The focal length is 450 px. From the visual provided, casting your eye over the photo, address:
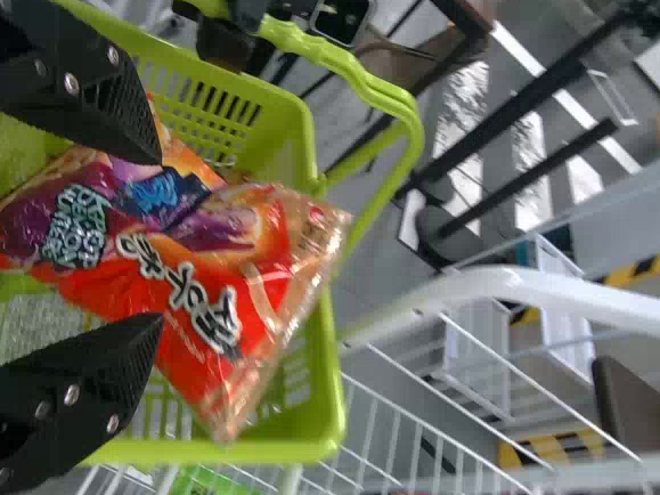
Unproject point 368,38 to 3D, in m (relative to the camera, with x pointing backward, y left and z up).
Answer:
(-1.755, -0.153, 0.831)

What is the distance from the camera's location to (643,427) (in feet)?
3.25

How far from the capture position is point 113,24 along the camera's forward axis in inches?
14.80

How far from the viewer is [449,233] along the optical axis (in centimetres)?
213.7

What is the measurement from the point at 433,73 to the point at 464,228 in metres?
1.25

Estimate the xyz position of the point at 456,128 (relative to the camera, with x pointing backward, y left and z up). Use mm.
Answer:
(-2840, -802, 759)

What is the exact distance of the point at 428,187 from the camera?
229.9cm

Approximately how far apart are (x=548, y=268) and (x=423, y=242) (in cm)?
55.1

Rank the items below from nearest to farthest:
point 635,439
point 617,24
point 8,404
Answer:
point 8,404 → point 635,439 → point 617,24

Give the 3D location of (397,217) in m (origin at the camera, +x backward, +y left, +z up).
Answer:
(-2.112, -0.314, 0.143)

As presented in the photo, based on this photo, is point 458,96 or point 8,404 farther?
point 458,96

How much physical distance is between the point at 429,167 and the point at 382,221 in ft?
1.20

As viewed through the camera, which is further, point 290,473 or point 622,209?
point 622,209

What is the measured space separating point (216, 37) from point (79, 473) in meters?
1.11

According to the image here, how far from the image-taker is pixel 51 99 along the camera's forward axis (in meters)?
0.11

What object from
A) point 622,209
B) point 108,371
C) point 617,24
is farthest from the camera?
point 622,209

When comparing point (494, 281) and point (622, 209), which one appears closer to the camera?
point (494, 281)

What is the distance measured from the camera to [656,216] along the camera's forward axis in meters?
1.71

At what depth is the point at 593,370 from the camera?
105.3 centimetres

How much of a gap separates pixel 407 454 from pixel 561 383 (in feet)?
1.93

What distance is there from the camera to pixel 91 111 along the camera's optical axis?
0.12 m

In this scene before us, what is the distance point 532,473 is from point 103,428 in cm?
42.3

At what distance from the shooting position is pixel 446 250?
210.1cm
